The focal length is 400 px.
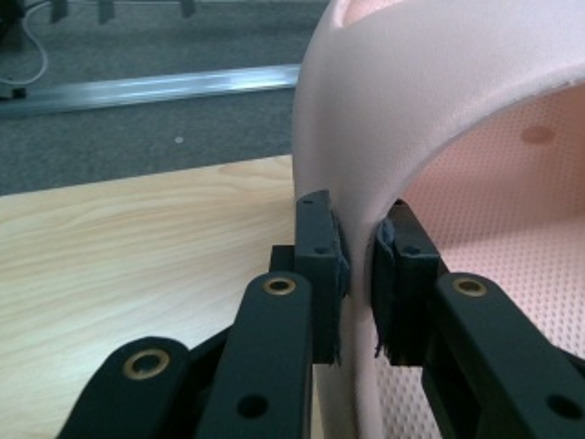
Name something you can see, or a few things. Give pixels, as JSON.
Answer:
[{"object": "pink slipper", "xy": [507, 183]}]

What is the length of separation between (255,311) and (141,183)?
33.1 cm

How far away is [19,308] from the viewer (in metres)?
0.310

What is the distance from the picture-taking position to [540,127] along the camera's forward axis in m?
0.173

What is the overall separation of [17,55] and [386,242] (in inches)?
57.64

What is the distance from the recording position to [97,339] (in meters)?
0.309

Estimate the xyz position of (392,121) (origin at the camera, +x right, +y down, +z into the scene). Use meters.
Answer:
(0.022, -0.022, 0.088)

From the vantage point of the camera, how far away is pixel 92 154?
1088 millimetres

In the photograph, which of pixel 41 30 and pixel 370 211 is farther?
pixel 41 30

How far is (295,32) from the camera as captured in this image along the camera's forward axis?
1395 mm

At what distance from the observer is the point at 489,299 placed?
6.7 centimetres

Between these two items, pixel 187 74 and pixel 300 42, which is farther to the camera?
pixel 300 42

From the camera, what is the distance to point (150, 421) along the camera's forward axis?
0.163 feet

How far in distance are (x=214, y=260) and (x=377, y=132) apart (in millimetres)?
276

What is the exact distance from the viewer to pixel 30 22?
124.8 centimetres

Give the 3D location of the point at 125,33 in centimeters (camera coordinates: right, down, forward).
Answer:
(-53.0, -58.9, 127.6)

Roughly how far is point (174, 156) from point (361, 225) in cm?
110.2

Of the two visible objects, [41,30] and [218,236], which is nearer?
[218,236]
